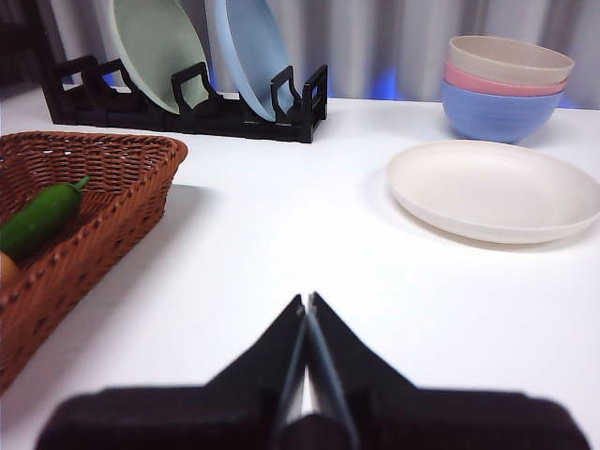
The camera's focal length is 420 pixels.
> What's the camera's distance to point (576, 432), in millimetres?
About 54 mm from the camera.
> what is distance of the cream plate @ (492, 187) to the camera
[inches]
Looks like 17.8 in.
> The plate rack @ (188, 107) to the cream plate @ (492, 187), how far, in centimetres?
roughly 41.8 cm
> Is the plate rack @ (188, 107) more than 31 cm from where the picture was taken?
Yes.
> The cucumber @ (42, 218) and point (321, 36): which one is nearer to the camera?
The cucumber @ (42, 218) is closest.
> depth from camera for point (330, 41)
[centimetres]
73.5 cm from the camera.
